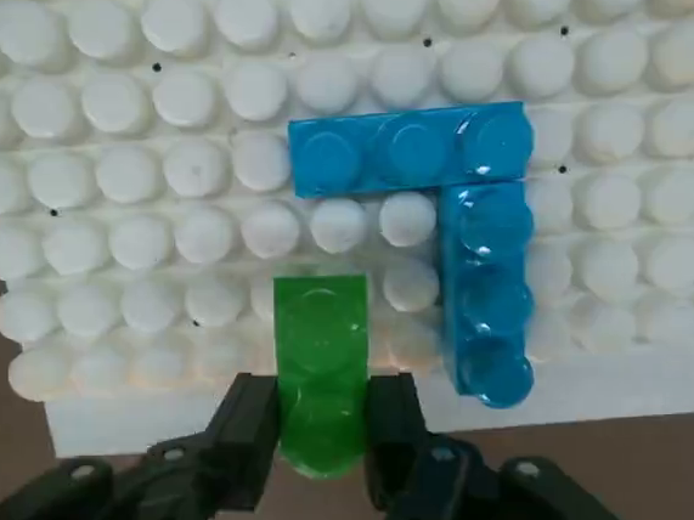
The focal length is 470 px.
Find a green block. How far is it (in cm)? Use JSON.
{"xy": [319, 371], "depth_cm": 13.1}
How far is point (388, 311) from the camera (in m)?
0.229
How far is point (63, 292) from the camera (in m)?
0.226
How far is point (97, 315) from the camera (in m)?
0.225
